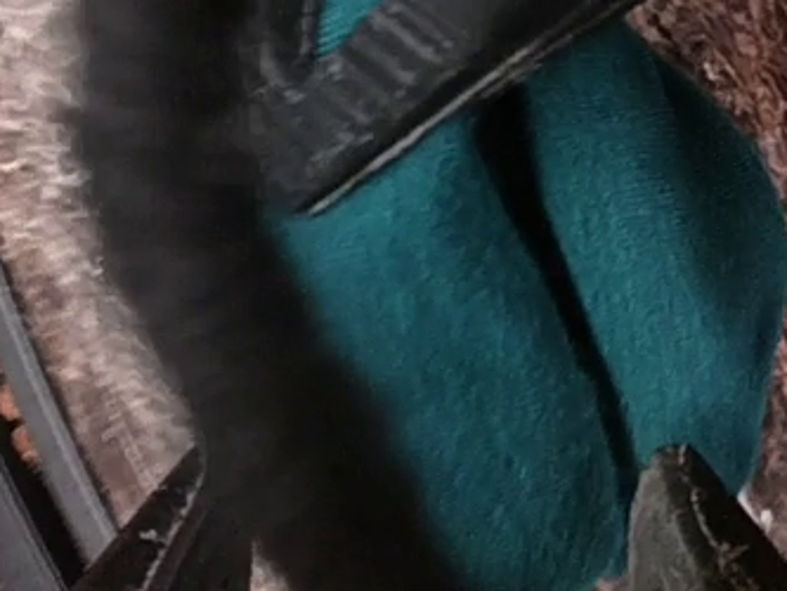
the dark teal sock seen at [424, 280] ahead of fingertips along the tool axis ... 3 cm
